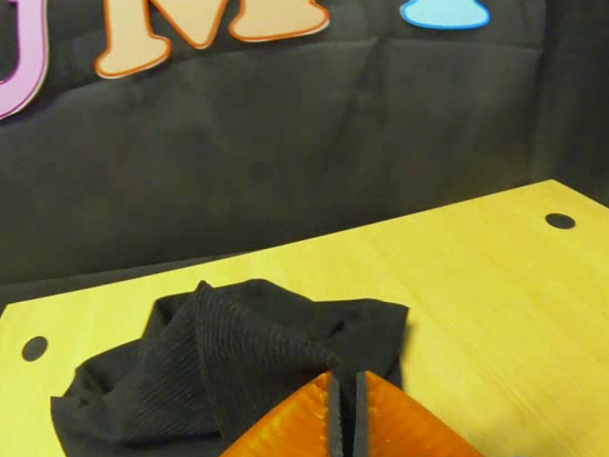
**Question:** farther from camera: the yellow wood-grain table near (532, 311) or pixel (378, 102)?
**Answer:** Pixel (378, 102)

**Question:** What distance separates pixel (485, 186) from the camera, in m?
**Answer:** 0.556 m

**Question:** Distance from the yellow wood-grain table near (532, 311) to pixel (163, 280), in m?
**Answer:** 0.467 m

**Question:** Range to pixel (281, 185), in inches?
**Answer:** 20.5 in

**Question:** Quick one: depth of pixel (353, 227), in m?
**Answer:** 0.565 m

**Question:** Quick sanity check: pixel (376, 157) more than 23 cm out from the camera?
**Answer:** Yes

